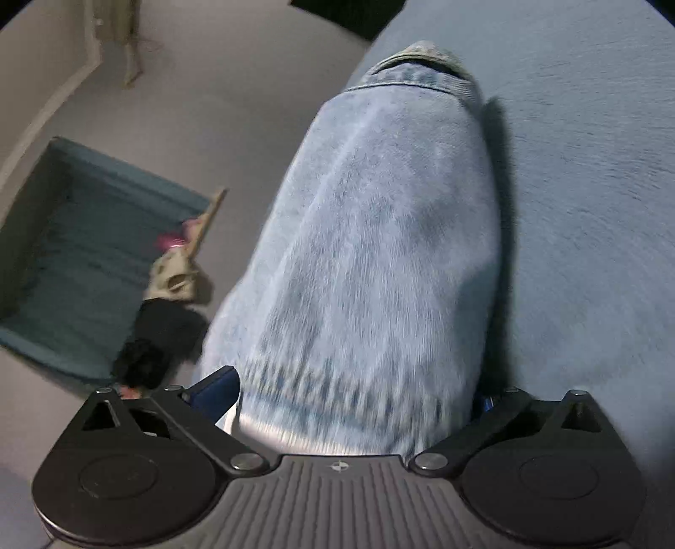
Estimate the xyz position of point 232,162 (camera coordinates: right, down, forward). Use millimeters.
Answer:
(-771, -878, 1932)

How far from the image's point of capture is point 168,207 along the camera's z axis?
182.8cm

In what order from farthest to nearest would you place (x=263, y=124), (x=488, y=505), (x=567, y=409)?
(x=263, y=124), (x=567, y=409), (x=488, y=505)

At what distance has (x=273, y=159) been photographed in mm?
2033

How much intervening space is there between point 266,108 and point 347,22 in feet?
3.305

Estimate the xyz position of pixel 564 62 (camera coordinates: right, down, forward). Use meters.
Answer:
(0.126, -0.132, 0.111)

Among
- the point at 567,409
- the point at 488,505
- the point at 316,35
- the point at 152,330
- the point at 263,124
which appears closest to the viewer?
the point at 488,505

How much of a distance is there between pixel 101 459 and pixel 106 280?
2284 millimetres

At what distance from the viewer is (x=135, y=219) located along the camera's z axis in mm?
1759

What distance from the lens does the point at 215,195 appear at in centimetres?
188.3

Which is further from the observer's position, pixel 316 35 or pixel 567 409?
pixel 316 35

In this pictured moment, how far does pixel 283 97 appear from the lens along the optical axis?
178.6cm

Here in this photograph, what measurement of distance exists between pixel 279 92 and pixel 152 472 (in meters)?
2.203

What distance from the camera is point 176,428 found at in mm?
66

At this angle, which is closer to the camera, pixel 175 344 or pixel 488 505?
pixel 488 505

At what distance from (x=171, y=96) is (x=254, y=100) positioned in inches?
26.24

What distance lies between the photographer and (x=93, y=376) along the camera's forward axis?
162.3cm

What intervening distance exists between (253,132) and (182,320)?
4.491 ft

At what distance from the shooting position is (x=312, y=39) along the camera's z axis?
4.333 feet

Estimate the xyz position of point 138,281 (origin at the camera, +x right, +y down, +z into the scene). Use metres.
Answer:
(-1.375, -0.062, 1.777)

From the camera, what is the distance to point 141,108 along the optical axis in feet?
5.484

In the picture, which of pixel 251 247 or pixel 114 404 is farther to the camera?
pixel 251 247

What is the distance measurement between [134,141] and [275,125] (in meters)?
1.056
